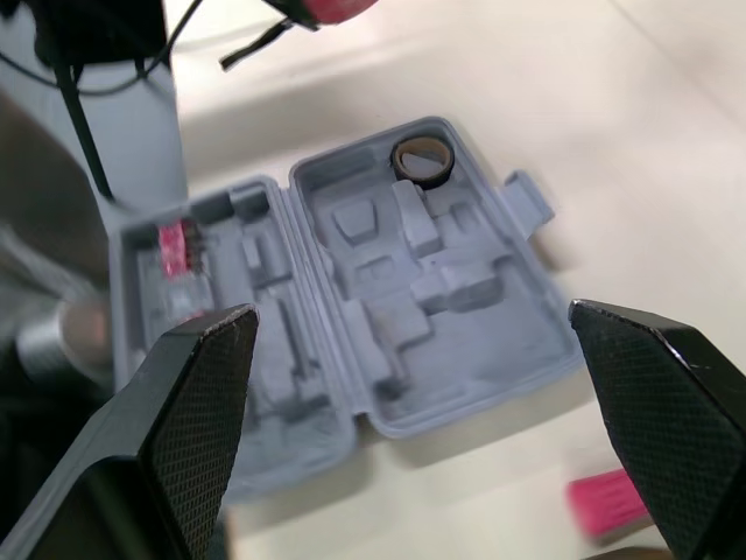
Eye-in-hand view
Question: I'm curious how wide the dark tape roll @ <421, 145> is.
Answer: about 4.5 centimeters

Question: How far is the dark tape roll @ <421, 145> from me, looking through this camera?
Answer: about 32.4 centimeters

